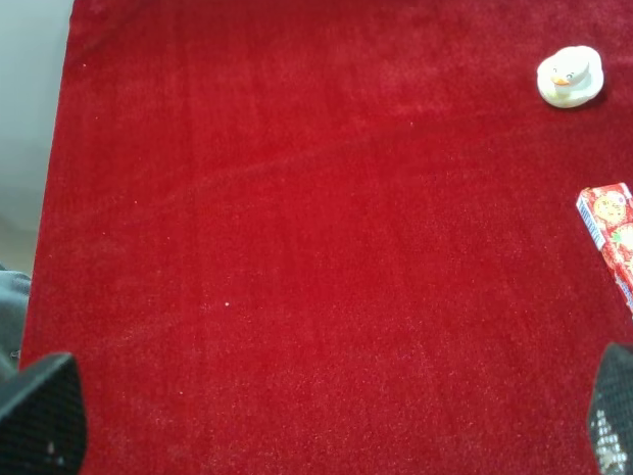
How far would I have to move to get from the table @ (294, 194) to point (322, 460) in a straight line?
About 18.8 centimetres.
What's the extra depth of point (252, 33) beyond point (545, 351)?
About 17.7 centimetres.
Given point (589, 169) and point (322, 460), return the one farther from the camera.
Point (589, 169).
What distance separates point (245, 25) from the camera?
About 55.5 centimetres.
